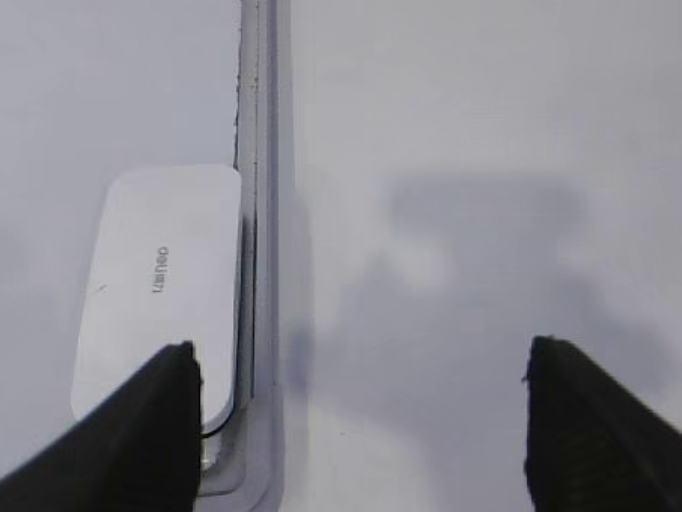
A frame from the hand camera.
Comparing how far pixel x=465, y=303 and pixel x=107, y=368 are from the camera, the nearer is pixel x=107, y=368.
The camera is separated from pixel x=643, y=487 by 7.8 centimeters.
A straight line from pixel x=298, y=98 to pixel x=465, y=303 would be 16.3 centimeters long.
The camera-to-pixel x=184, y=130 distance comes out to 40.4 centimeters.
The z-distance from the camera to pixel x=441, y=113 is 42.4 centimeters.
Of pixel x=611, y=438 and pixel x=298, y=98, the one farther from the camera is pixel x=298, y=98.
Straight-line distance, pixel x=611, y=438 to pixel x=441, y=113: 35.4 centimeters.
